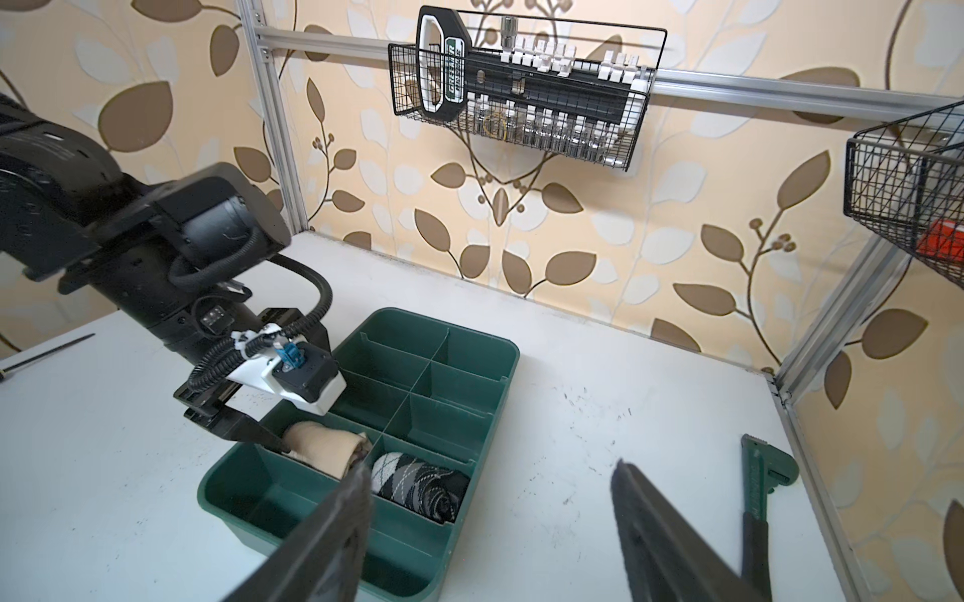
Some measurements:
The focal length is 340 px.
How far is the green tray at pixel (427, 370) beyond where the jaws currently end, along the gripper axis in centimeters? Return JSON. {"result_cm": 31.6}
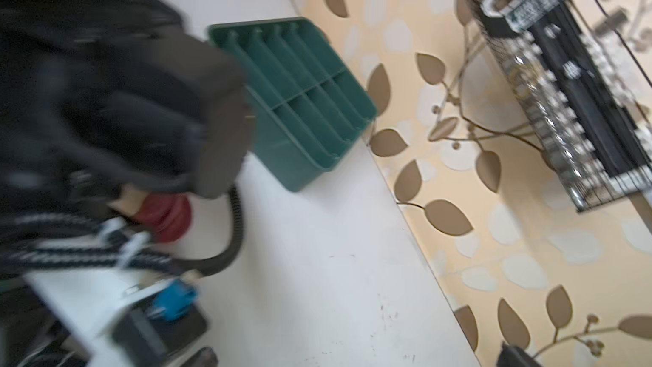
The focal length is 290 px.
How far is the green divided tray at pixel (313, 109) beyond where the jaws currently end, along the gripper axis in centimeters? Return JSON. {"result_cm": 44.1}
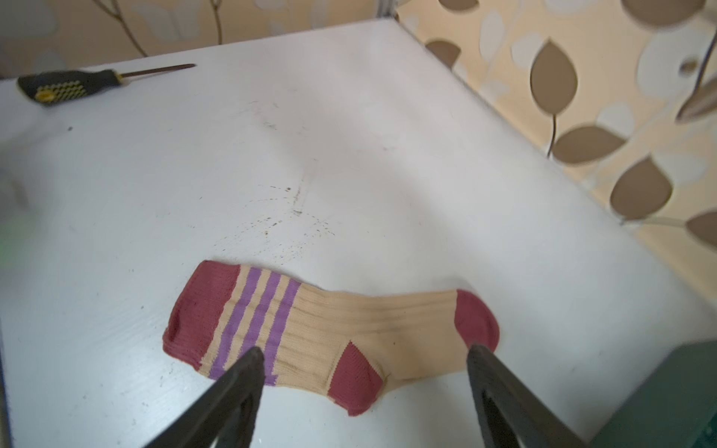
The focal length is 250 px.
How far is the sock beyond where the jaws currently end, along the gripper axis in centimeters? Return JSON. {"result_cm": 10.4}
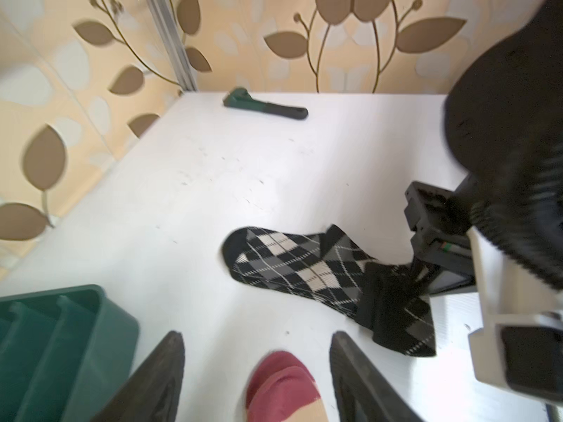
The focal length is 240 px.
How far is the sock at pixel (283, 394) beyond where the jaws currently end, along the gripper axis in centimeters? Return JSON. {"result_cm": 6.1}
